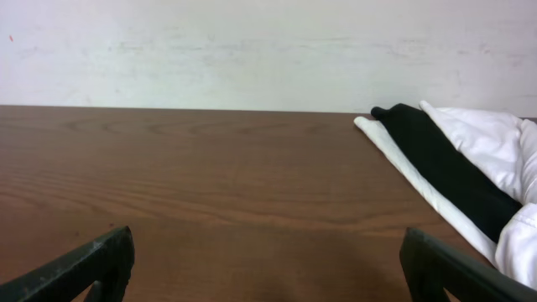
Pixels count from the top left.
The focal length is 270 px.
| the black garment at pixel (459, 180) lateral displacement from the fingertips | 10.0 inches right |
| the black garment axial distance ahead of gripper | 9.3 inches |
